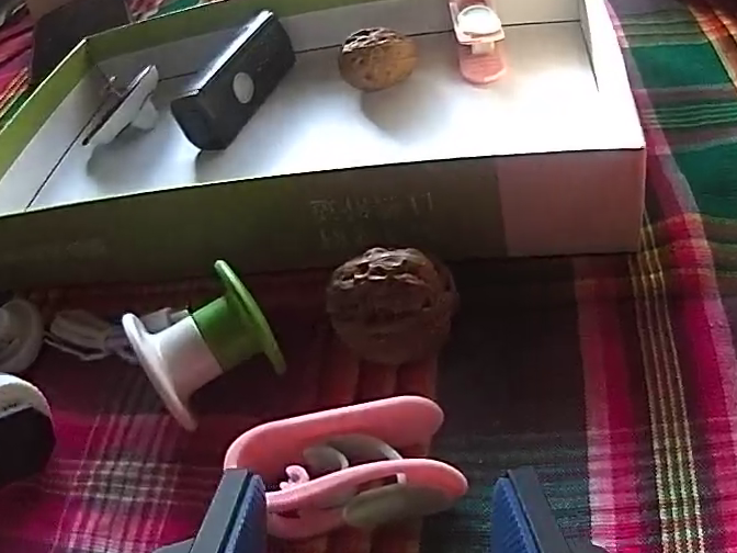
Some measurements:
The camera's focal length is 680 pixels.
<question>Determine whether the walnut at pixel [392, 302] is narrower than 3 inches. Yes or no?</question>
<answer>yes</answer>
<question>distance from camera to the pink clip at pixel [331, 471]?</question>
<answer>5.5 inches</answer>
<question>Tell me the distance between the shallow green-and-white box at pixel [532, 164] and the pink clip at pixel [331, 471].</question>
<answer>3.4 inches</answer>
